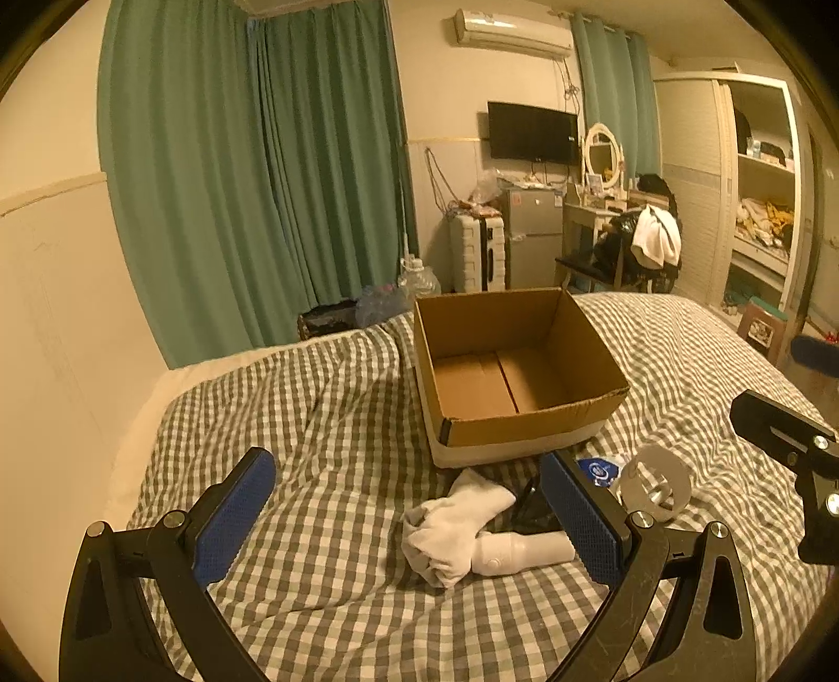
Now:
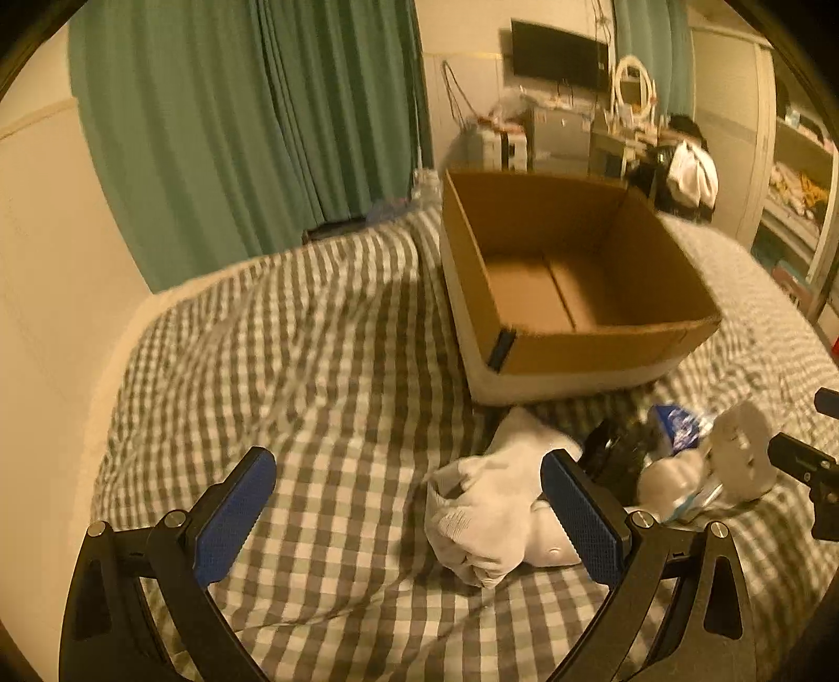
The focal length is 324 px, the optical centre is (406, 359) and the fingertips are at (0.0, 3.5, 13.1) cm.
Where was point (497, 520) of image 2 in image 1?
[448, 537]
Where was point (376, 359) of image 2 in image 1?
[368, 439]
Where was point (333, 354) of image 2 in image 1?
[337, 435]
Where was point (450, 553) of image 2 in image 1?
[418, 560]
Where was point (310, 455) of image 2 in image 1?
[324, 501]
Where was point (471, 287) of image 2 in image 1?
[428, 389]
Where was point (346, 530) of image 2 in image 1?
[349, 548]
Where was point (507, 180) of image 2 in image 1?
[460, 300]
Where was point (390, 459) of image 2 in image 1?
[378, 504]
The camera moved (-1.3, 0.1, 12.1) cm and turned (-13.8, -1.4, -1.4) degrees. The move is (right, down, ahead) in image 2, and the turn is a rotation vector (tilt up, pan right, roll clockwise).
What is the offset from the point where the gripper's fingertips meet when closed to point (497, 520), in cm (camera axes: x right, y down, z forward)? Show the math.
Match in image 1: (448, 537)
Lens distortion: too large to triangulate
Depth by eye ~ 18.5 cm
Right of the camera ~ 5.9 cm
Down from the camera ~ 10.4 cm
From the fingertips = (right, down, depth) - fingertips = (5.9, 10.4, 18.5) - (0.0, 3.5, 13.1) = (5.9, 6.9, 5.4) cm
If I closed now, would that point be between the fingertips? no
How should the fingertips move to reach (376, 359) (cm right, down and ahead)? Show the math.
Match in image 1: (368, 439)
Lens distortion: small
Corrected for the turn = (368, 439) rotated by (13.8, 1.4, 1.4) degrees = (376, 358)
Parallax in y = 358 - 359 = -1 px, too small to triangulate
Depth by eye ~ 27.9 cm
Right of the camera = (x - centre x) * depth / focal length = (376 - 406) * 27.9 / 324 = -2.6 cm
Down from the camera = (y - centre y) * depth / focal length = (359 - 359) * 27.9 / 324 = 0.0 cm
From the fingertips = (right, down, depth) - fingertips = (-2.6, 0.0, 27.9) - (0.0, 3.5, 13.1) = (-2.6, -3.5, 14.8) cm
If I closed now, would that point be between the fingertips? no
